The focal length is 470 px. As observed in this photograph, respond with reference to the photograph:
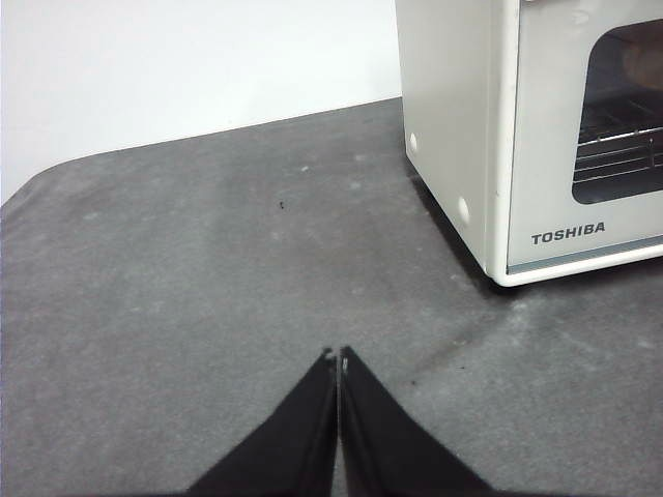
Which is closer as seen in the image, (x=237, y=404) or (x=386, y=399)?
(x=386, y=399)

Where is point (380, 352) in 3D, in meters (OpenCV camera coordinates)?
(0.025, 0.062, 0.282)

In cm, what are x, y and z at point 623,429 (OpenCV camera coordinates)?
(13.2, 8.4, 21.9)

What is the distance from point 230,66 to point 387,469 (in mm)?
667

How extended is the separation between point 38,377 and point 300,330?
17.5cm

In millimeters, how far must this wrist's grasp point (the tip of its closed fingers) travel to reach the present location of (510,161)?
154

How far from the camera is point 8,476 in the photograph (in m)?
0.249

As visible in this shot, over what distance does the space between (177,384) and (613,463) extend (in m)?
0.232

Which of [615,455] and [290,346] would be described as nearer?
[615,455]

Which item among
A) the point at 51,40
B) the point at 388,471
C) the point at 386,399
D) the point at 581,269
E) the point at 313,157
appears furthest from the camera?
the point at 51,40

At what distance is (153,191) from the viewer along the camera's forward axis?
547 millimetres

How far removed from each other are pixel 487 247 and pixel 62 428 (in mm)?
265

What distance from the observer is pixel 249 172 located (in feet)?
1.809

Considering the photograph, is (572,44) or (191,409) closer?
(572,44)

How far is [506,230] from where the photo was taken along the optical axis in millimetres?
254

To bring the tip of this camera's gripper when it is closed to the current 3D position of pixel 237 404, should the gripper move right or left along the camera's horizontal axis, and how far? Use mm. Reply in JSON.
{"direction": "left", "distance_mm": 58}

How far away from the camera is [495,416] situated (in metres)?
0.235

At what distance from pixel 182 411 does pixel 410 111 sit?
28.2 cm

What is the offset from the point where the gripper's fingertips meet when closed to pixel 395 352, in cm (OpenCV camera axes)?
(3.2, 3.2, 15.7)

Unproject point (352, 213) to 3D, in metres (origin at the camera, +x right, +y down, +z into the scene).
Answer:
(0.012, -0.032, 0.431)

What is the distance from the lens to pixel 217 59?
645 millimetres

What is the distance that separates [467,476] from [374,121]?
1.960ft

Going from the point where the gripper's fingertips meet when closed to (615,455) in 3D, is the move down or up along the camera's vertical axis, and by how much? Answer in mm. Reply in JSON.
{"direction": "down", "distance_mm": 62}

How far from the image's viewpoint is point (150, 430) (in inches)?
10.27

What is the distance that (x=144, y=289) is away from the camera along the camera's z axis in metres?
0.379

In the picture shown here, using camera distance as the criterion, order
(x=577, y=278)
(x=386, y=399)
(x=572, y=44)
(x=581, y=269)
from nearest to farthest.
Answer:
(x=386, y=399), (x=572, y=44), (x=581, y=269), (x=577, y=278)

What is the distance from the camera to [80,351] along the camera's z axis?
0.326 meters
